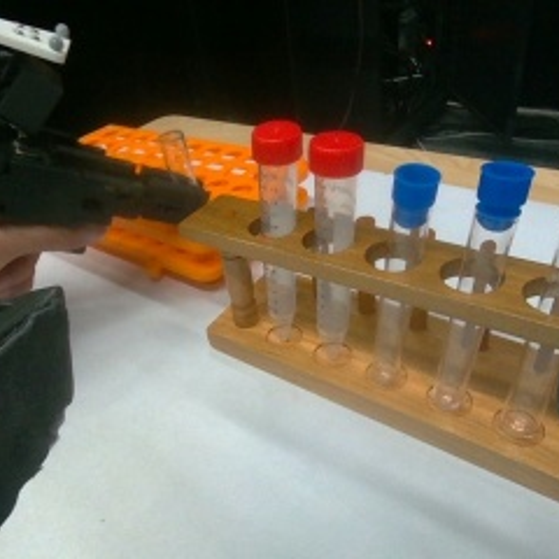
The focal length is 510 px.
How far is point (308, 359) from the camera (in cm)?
26.1
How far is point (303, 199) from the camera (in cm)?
39.3
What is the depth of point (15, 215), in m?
0.247
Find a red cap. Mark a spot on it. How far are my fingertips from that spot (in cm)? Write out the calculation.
Where the fingertips would meet: at (302, 308), depth ~ 11.2 cm
Red cap: at (336, 145), depth ~ 18.5 cm
Forward = object depth - fingertip depth = 18.5 - 11.2 = 7.3 cm
Right of the fingertips ~ 1.8 cm
Down from the fingertips ~ -5.5 cm
Distance = sqrt(forward**2 + right**2 + down**2) = sqrt(7.3**2 + 1.8**2 + (-5.5)**2) = 9.3 cm
